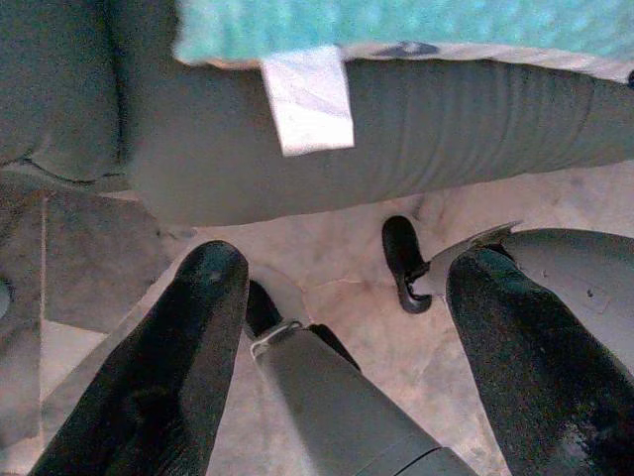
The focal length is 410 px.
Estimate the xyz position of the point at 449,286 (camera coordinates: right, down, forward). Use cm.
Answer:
(3.3, 1.3, 10.5)

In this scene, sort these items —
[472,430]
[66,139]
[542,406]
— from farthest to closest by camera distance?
[472,430]
[66,139]
[542,406]

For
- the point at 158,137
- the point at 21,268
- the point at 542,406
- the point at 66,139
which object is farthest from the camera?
the point at 21,268

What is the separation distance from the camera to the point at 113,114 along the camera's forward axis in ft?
0.74

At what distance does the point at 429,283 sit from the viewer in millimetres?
662

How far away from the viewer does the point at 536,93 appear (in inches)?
12.06

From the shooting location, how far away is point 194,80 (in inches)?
9.27

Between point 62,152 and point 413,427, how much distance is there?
0.23 meters

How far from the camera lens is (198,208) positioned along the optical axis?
301 millimetres

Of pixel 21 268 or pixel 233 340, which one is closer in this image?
pixel 233 340

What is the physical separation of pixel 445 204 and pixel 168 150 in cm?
60.3

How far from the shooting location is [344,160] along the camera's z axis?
11.27 inches

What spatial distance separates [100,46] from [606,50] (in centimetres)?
32.6

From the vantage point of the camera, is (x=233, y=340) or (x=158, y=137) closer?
(x=233, y=340)

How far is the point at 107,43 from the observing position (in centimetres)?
21.9

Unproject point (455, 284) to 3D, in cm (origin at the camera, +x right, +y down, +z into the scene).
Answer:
(3.3, 1.2, 10.1)

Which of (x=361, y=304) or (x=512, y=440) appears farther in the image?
(x=361, y=304)

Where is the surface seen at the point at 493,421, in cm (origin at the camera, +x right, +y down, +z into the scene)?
(3.5, 3.8, 8.2)

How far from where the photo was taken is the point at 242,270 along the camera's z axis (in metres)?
0.10

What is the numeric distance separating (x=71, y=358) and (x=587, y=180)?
101.1cm

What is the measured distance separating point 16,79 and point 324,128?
0.15 meters

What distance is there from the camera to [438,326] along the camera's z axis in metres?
0.76

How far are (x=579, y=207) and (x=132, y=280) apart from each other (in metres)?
0.86
